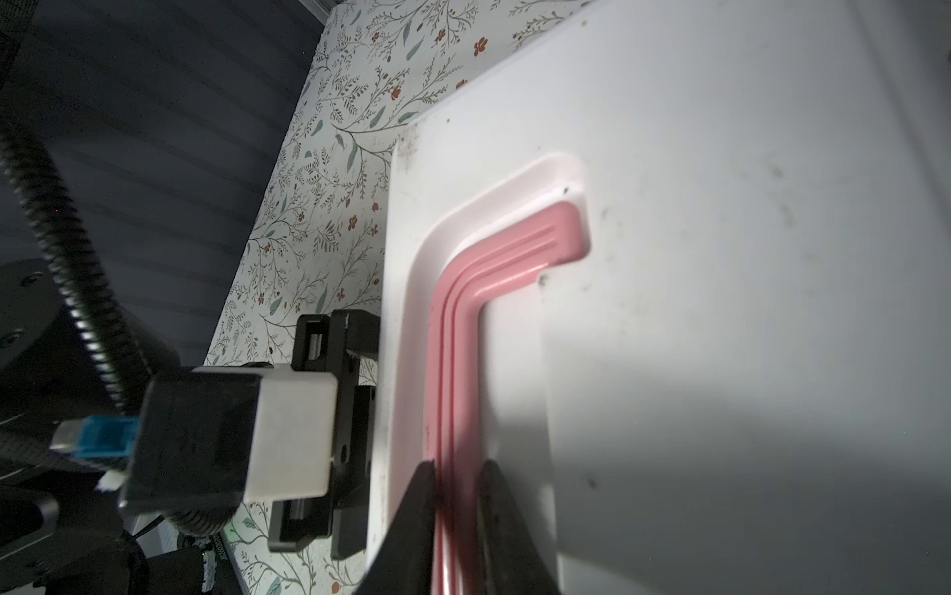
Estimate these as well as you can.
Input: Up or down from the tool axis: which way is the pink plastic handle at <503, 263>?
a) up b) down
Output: a
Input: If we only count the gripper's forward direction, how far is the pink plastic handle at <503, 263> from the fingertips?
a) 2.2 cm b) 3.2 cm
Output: b
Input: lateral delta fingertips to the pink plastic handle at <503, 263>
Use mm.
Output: Right 15 mm
